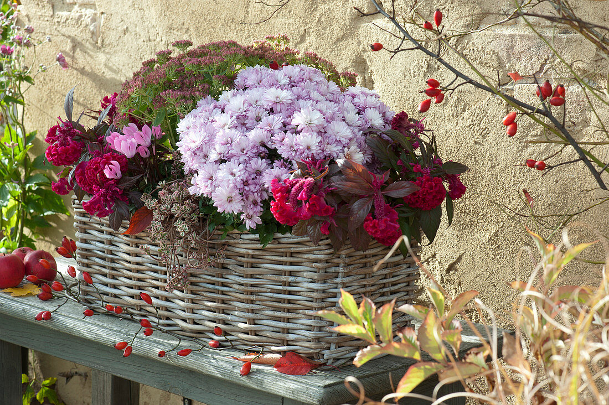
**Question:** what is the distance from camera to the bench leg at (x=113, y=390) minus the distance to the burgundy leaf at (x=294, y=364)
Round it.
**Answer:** 0.29 metres more distance.

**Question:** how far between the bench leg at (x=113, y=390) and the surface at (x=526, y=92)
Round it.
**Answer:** Straight line: 0.84 metres.

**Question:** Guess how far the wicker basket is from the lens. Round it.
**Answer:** Close to 1.11 metres.

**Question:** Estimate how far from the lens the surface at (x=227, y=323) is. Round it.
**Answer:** Its depth is about 1.15 metres.

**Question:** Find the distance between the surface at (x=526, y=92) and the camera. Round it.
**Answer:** About 1.28 metres from the camera.

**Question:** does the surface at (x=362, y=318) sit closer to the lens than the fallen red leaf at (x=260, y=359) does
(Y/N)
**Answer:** Y

